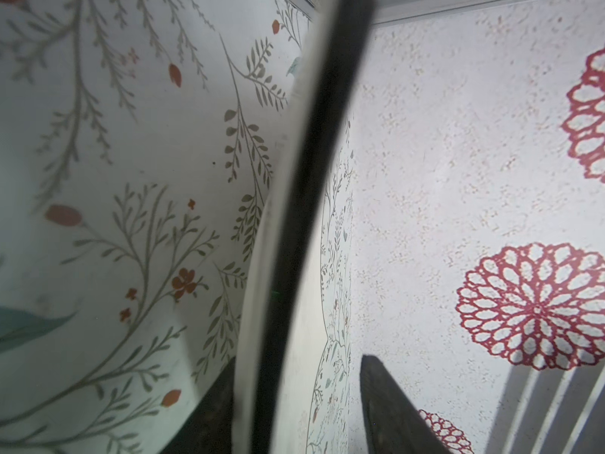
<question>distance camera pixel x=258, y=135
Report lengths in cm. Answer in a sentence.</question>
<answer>Seen from the camera, pixel x=258, y=135 lies at a depth of 15.4 cm.</answer>
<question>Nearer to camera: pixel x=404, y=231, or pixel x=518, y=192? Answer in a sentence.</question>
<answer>In this photo, of pixel x=404, y=231 and pixel x=518, y=192, the one closer to the camera is pixel x=518, y=192.</answer>
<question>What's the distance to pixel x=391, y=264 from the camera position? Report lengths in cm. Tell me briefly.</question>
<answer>Along the camera's viewing axis, pixel x=391, y=264 is 45.0 cm out.</answer>
